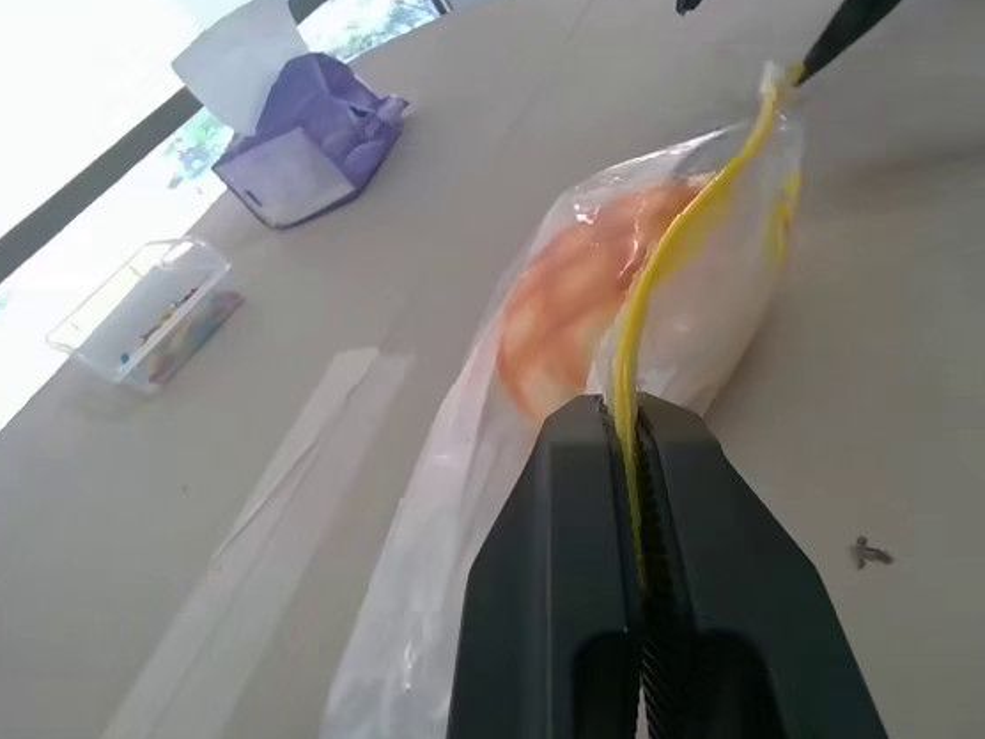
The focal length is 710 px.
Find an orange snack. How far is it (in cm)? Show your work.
Position in the image: (564, 303)
Opposite edges: (512, 400), (631, 192)
Apparent span = √((631 − 512)² + (400 − 192)²) = 240 px
True span ≈ 7.4 cm
Distance from the camera = focal length × true span ÷ apparent span = 710 × 7.4 ÷ 240 = 21.9 cm
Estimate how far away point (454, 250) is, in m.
0.354
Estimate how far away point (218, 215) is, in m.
0.640
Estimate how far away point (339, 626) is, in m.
0.215
